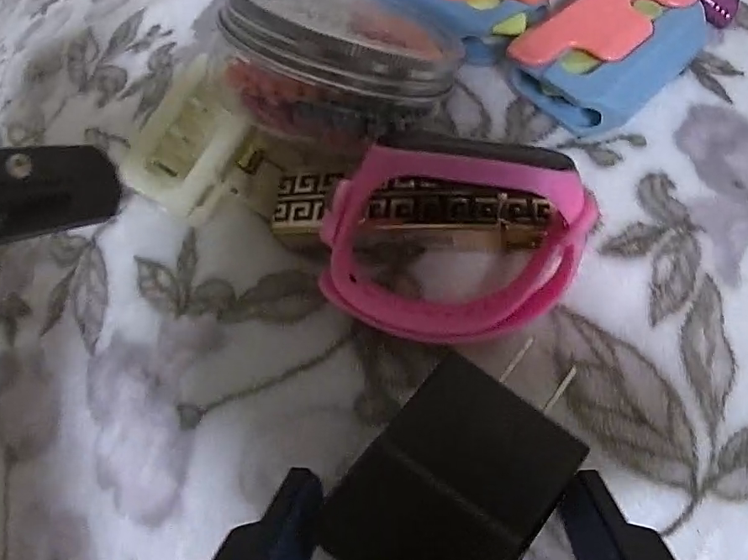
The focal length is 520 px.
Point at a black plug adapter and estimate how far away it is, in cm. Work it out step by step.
Pixel: (451, 507)
Edges: (374, 439), (527, 551)
Span in pixels = √((527 - 374)² + (551 - 439)²) = 190 px
Actual span ≈ 3.9 cm
Depth = focal length × actual span / span in pixels = 520 × 3.9 / 190 = 10.7 cm
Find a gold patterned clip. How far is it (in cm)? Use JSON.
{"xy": [304, 201], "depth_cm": 13.8}
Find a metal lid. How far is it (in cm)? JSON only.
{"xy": [338, 62], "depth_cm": 10.2}
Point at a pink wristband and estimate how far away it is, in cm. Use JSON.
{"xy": [460, 255], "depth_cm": 14.2}
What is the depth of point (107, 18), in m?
0.208
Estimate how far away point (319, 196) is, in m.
0.138
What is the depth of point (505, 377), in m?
0.133
